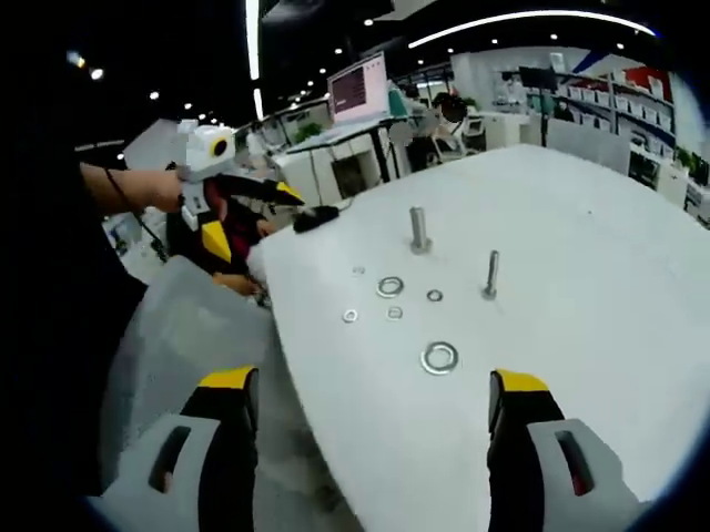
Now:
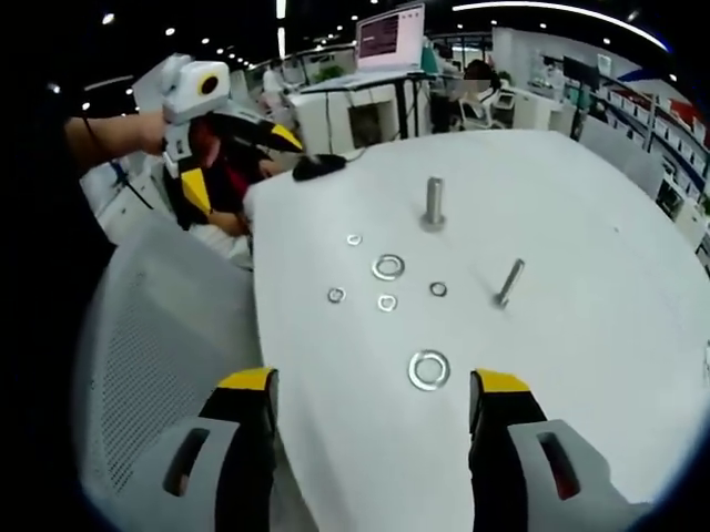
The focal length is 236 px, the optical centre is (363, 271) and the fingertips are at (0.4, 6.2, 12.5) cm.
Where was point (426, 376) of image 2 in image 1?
[437, 363]
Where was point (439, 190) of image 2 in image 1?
[421, 216]
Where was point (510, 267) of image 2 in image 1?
[489, 260]
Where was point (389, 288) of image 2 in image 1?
[394, 303]
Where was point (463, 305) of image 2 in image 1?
[458, 303]
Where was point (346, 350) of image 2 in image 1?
[365, 356]
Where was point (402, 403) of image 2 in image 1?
[417, 390]
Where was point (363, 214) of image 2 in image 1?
[360, 250]
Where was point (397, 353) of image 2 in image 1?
[409, 349]
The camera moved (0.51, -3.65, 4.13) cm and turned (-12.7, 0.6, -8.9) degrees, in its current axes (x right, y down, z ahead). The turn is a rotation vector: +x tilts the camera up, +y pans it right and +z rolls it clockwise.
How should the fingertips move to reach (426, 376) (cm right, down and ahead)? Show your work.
Same point in image 1: (437, 363)
Lens distortion: small
Without the rotation = (437, 363) rotated by (12.7, -0.6, 8.9) degrees = (420, 316)
Disparity in y = 316 − 376 = -60 px
Pixels from centre = 316 − 271 = 45 px
Depth = (focal length × move down − pixels from centre × move ahead) ÷ disparity = (236 × (-3.65) − 45 × 4.13) ÷ (-60) = (-861.4 − 185.85) ÷ (-60) = -1047.25 ÷ (-60) = 17.5 cm
Right of the camera ≈ 5.1 cm
Down from the camera ≈ 8.6 cm
Offset = (right, down, depth) − fingertips = (5.1, 8.6, 17.5) − (0.4, 6.2, 12.5) = (4.7, 2.4, 5.0) cm
Between the fingers? no
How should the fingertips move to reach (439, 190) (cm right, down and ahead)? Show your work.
Same point in image 1: (421, 216)
Lens distortion: too large to triangulate
Depth by eye ≈ 24.4 cm
Right of the camera ≈ 8.6 cm
Down from the camera ≈ -9.2 cm
Offset = (right, down, depth) − fingertips = (8.6, -9.2, 24.4) − (0.4, 6.2, 12.5) = (8.2, -15.4, 11.9) cm
Between the fingers? no
